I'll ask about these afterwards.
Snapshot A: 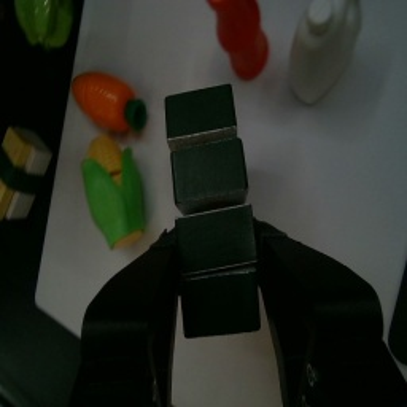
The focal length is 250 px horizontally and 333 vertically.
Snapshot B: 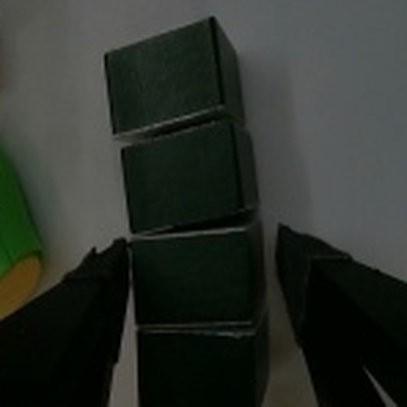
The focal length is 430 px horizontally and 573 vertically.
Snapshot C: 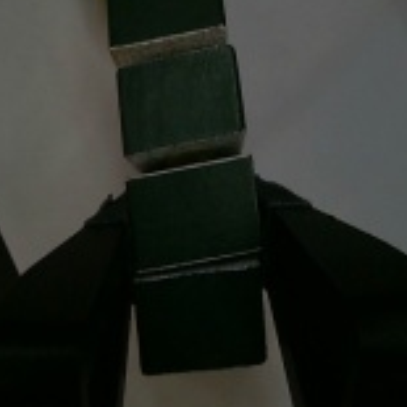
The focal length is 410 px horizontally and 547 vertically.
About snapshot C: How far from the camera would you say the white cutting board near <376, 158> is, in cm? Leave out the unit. 16.7
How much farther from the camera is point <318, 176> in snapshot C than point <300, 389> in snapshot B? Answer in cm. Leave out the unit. 2.7
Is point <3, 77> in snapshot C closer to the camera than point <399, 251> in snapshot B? No
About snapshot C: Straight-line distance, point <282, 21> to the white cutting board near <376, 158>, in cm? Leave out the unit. 5.6
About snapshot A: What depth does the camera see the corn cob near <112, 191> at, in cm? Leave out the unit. 18.8
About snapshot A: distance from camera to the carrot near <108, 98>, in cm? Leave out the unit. 20.4
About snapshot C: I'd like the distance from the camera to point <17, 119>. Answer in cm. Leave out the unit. 17.6
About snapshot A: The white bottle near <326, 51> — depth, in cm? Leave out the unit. 13.3
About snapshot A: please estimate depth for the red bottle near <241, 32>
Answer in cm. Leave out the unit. 14.9
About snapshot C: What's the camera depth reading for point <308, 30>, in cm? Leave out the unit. 16.9
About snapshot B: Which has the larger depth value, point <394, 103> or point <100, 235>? point <100, 235>
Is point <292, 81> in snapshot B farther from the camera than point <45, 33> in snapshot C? No
